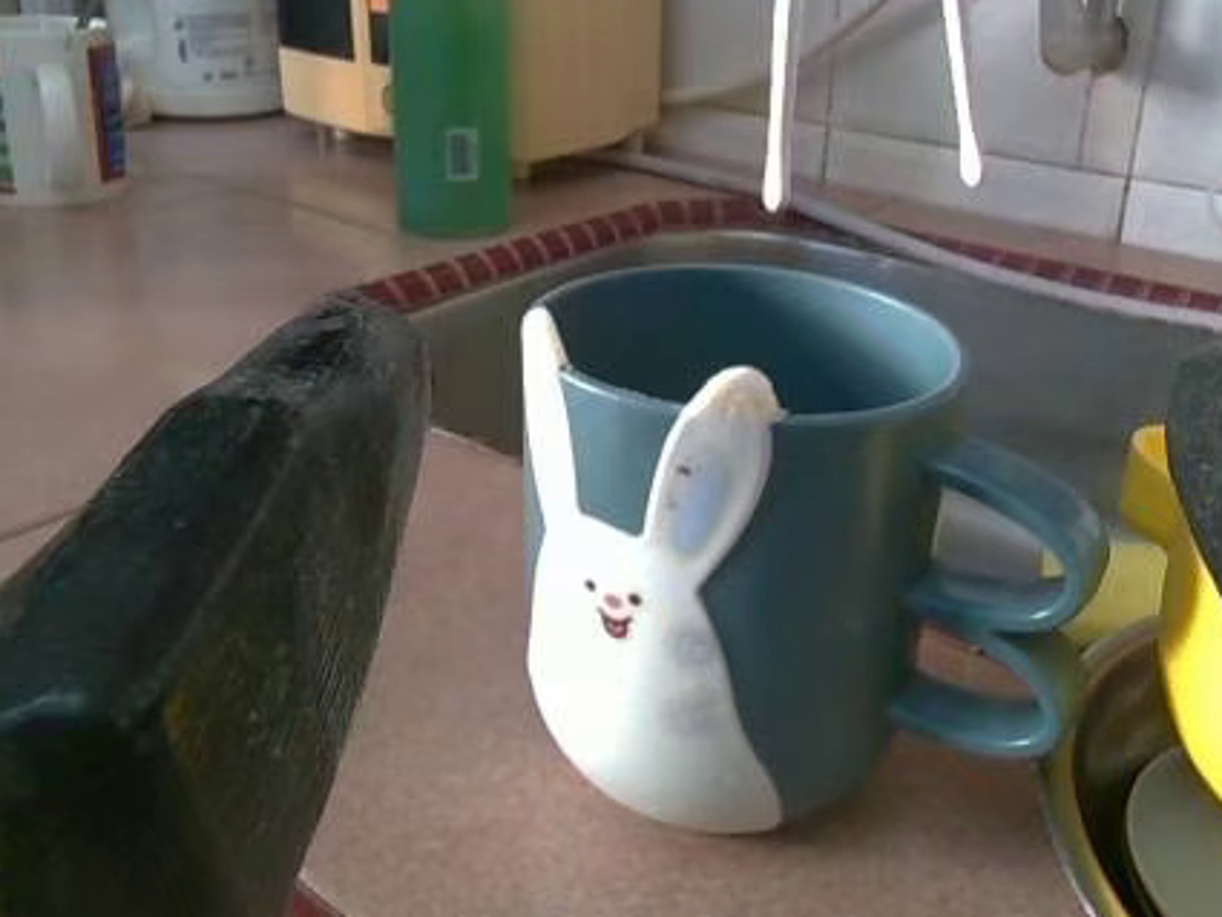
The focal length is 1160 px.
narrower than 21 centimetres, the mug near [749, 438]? Yes.
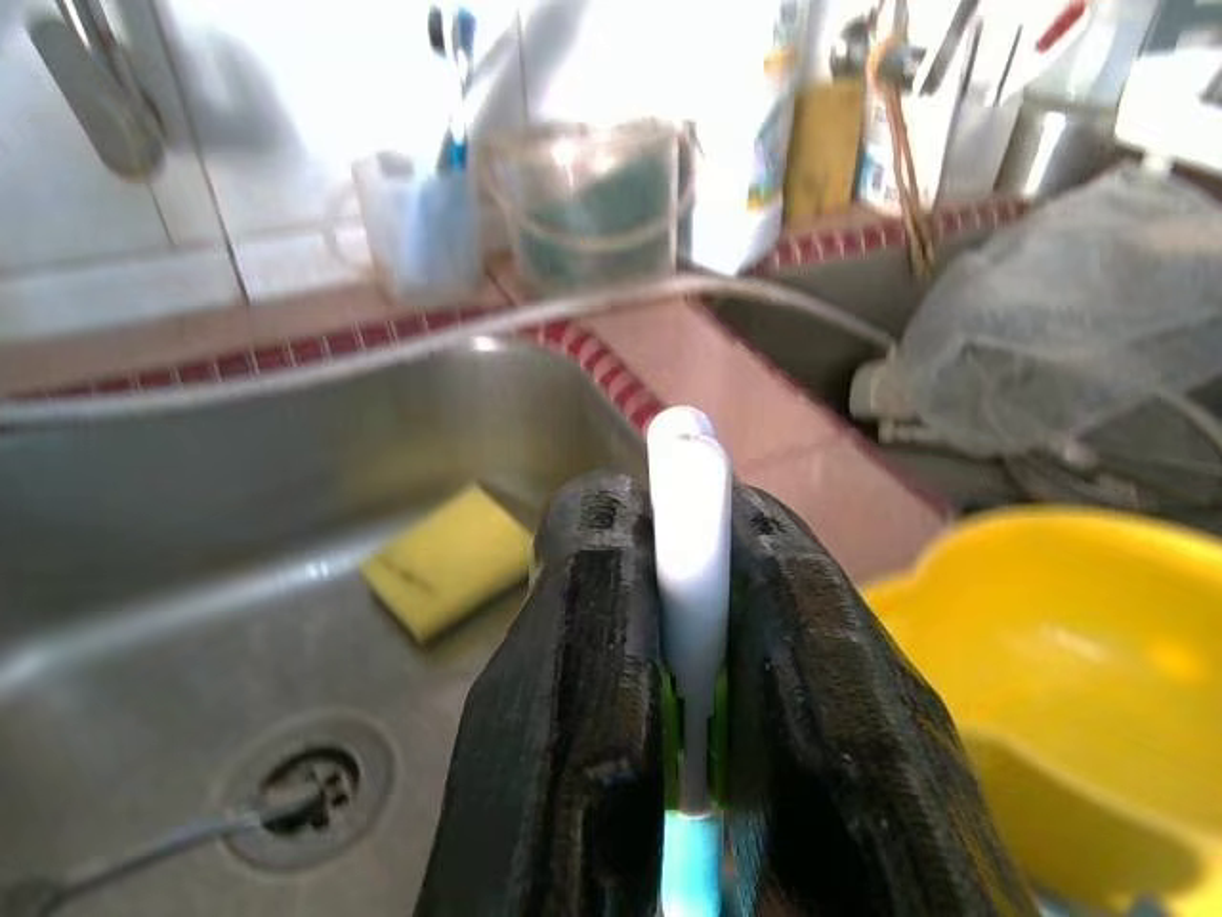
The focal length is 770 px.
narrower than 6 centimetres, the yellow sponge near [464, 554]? No.
